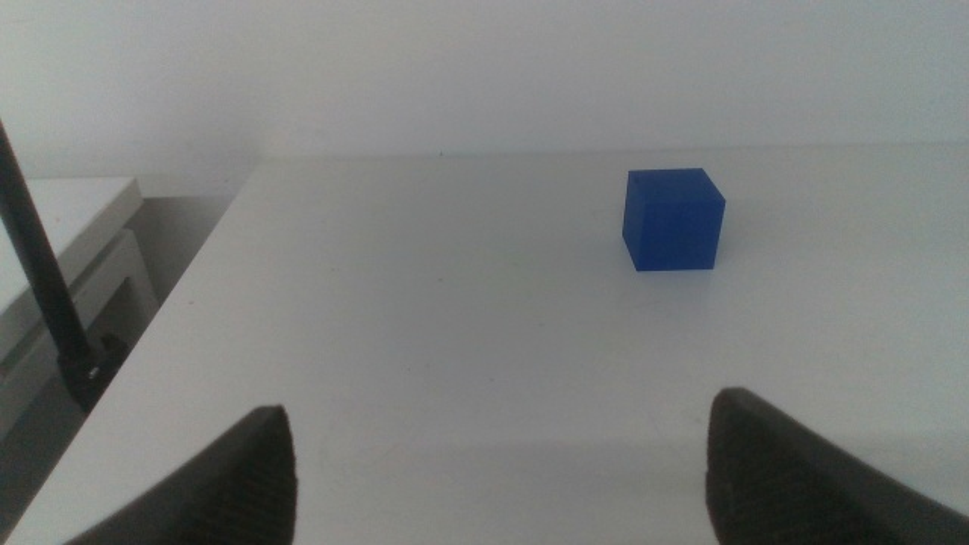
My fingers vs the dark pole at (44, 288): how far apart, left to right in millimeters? left by 284 mm
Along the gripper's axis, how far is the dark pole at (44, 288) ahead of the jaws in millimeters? 308 mm
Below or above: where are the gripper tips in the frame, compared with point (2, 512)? above
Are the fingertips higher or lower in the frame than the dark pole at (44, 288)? lower
